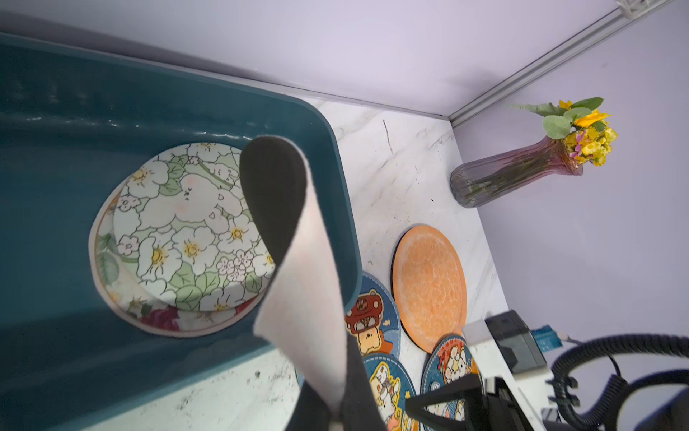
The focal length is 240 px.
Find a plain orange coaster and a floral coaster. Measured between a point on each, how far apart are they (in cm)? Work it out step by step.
Plain orange coaster: at (428, 283), depth ≈ 44.8 cm
Floral coaster: at (179, 223), depth ≈ 24.6 cm
Difference in the image plane ≈ 34.6 cm
Depth difference = 44.8 − 24.6 = 20.2 cm
Total distance = √(difference in the image plane² + depth difference²) = √(34.6² + 20.2²) = 40.1 cm
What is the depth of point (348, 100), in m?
0.462
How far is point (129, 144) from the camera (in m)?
0.244
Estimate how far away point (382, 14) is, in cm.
32.3
